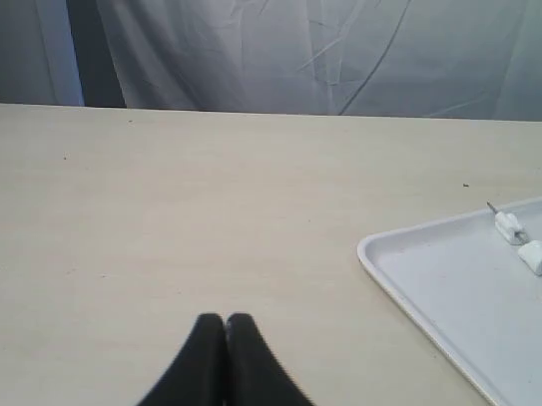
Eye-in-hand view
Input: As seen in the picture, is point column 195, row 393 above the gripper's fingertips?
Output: No.
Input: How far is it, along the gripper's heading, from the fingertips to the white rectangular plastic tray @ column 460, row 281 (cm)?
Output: 24.0 cm.
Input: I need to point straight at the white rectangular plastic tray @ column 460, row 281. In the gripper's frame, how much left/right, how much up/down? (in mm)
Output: Right 183 mm, down 109 mm.
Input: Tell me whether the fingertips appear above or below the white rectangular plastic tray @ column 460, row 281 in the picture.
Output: Below.
